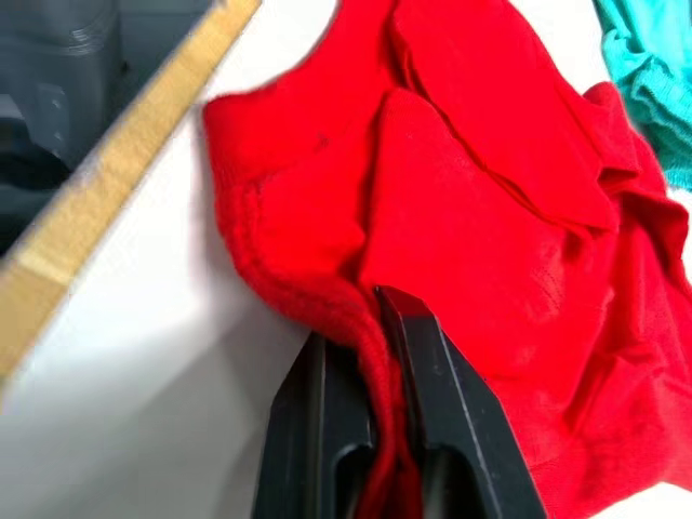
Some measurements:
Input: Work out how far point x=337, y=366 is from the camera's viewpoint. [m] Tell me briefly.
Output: The estimated depth of point x=337, y=366 from the camera is 0.065 m.
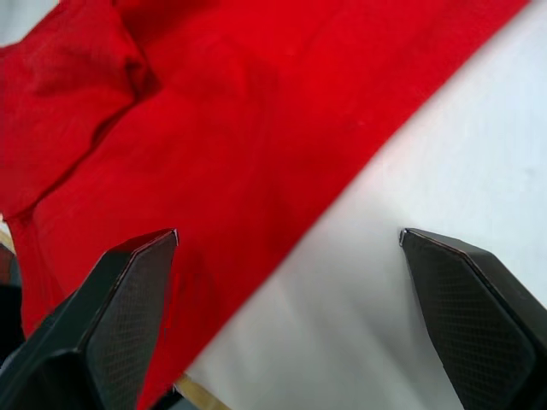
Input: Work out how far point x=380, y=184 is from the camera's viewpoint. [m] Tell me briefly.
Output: The estimated depth of point x=380, y=184 from the camera is 0.104 m.
